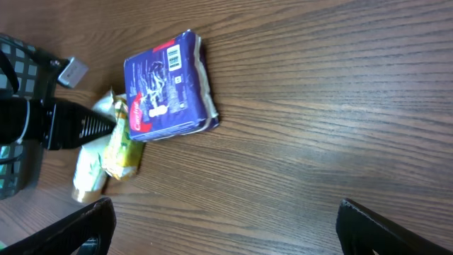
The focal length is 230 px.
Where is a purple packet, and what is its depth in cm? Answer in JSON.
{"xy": [172, 109], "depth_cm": 29.4}
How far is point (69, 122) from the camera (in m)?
0.319
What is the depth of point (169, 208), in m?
0.359
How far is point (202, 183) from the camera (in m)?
0.335
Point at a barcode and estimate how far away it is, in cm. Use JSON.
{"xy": [173, 53], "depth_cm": 29.8}
